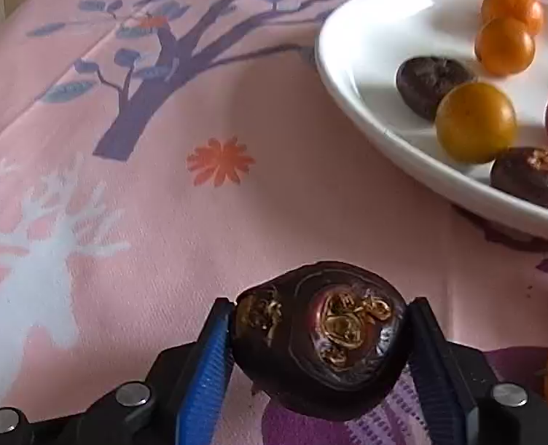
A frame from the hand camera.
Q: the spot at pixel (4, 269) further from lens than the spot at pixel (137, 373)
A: yes
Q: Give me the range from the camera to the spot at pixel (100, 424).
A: I'd estimate 2.8 inches.
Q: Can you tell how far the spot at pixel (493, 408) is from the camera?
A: That's 2.8 inches.
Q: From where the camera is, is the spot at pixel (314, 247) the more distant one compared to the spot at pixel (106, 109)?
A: no
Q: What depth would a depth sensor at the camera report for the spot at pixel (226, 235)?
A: Maybe 7.1 inches.
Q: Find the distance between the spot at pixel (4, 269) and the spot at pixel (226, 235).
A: About 4.1 inches.
